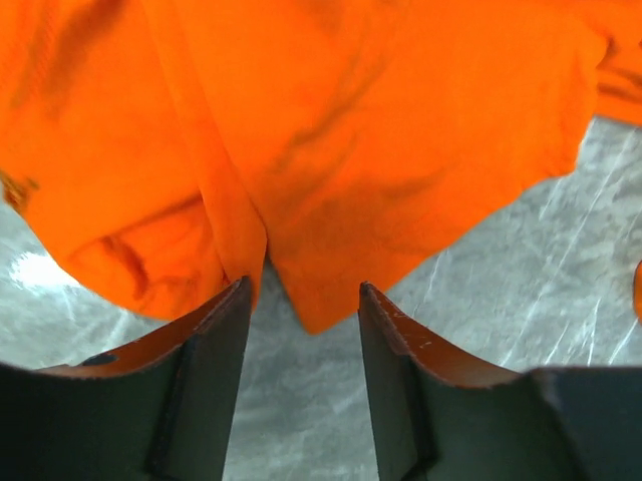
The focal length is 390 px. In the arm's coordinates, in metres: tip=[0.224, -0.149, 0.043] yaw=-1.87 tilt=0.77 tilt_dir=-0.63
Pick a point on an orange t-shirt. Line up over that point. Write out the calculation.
Orange t-shirt: pixel (188, 140)
Where the gripper would land: (288, 273)
Error right in the picture ~ -0.040 m
Error up in the picture ~ 0.056 m
Picture right, in the arm's axes = (cos(yaw), sin(yaw)) = (cos(-1.87), sin(-1.87)) = (-0.295, -0.956)
Picture up, in the arm's axes = (-sin(yaw), cos(yaw)) = (0.956, -0.295)
Move = error right * picture right + error up * picture up = -0.040 * (-0.295, -0.956) + 0.056 * (0.956, -0.295) = (0.065, 0.022) m
Target = tip + move = (0.224, -0.149) + (0.065, 0.022) = (0.289, -0.127) m
Length of the move = sqrt(0.065**2 + 0.022**2) = 0.069 m
Lined up before moving (within 0.02 m)? 0.069 >= 0.02, so no
